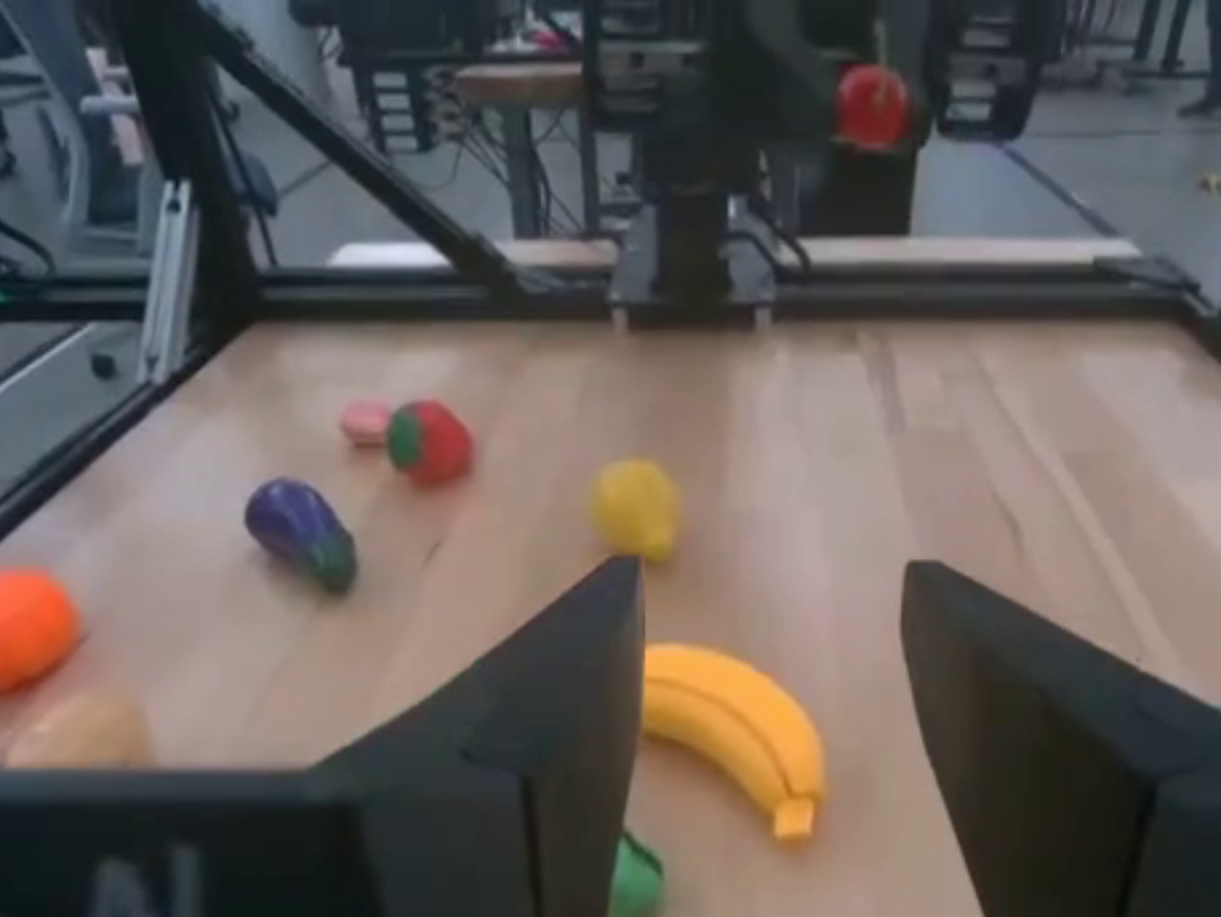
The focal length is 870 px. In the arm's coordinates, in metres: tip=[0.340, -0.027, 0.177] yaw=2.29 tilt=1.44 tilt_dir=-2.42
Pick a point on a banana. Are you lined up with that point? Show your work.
Banana: pixel (737, 731)
Where the gripper would land, going straight down: below the image
Error right in the image ≈ 0.007 m
Error up in the image ≈ 0.134 m
Image right, in the arm's axes = (cos(yaw), sin(yaw)) = (cos(2.29), sin(2.29)) = (-0.659, 0.752)
Image up, in the arm's axes = (-sin(yaw), cos(yaw)) = (-0.752, -0.659)
Move = error right · image right + error up · image up = 0.007 · (-0.659, 0.752) + 0.134 · (-0.752, -0.659) = (-0.105, -0.083) m
Goal = tip + move = (0.340, -0.027) + (-0.105, -0.083) = (0.235, -0.110) m
Length of the move = √((-0.105)² + (-0.083)²) = 0.134 m
Lined up (within 0.02 m)? 0.134 ≥ 0.02, so no
